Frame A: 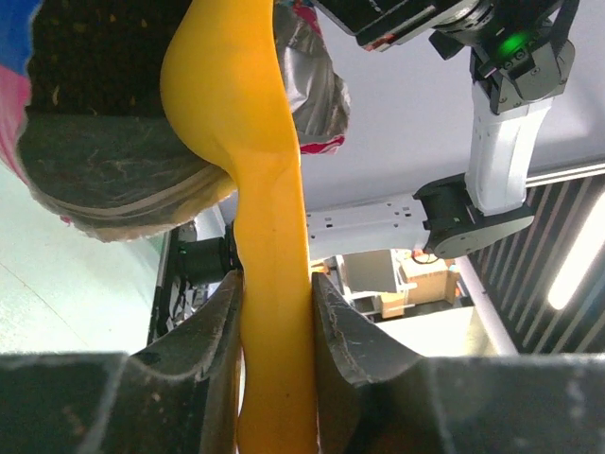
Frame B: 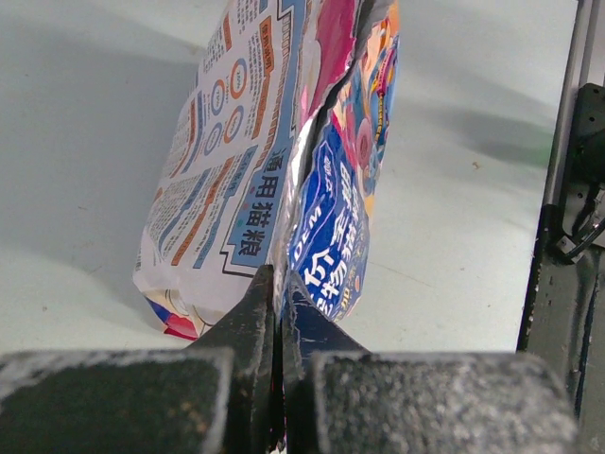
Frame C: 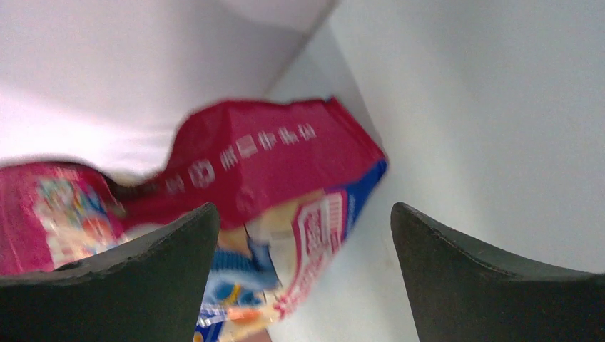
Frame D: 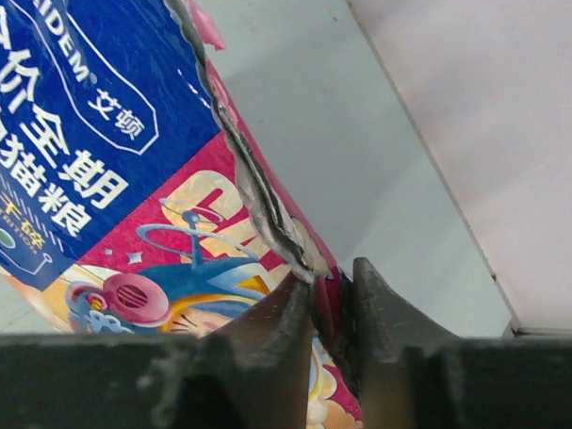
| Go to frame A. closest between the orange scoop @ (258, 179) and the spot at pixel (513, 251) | orange scoop @ (258, 179) |
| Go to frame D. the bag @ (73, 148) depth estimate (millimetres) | 145 |
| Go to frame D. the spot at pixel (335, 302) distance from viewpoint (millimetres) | 122 |
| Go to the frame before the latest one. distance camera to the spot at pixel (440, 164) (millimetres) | 245 |
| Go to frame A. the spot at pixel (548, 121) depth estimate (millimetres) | 855 |
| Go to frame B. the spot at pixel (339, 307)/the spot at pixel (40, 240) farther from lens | spot at pixel (40, 240) |
